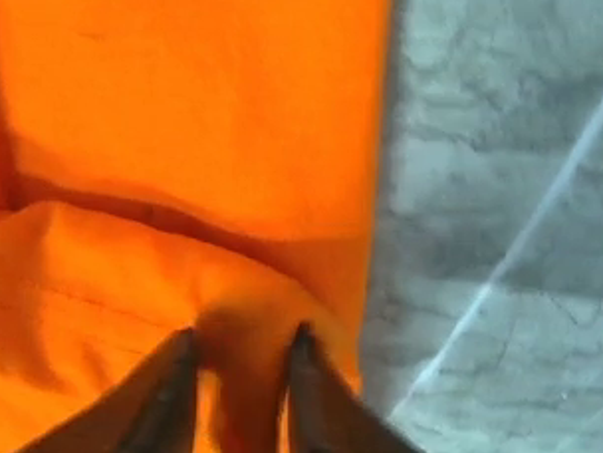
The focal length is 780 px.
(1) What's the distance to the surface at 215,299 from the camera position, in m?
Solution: That's 0.154 m.
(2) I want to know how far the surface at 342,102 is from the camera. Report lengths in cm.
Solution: Approximately 14.1 cm.
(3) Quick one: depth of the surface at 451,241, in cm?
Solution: Close to 15.5 cm.
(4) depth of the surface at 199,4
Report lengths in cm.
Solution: 13.7 cm, roughly.
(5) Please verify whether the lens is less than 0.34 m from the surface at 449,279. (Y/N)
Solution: Y
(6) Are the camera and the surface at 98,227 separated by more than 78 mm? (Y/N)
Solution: Y
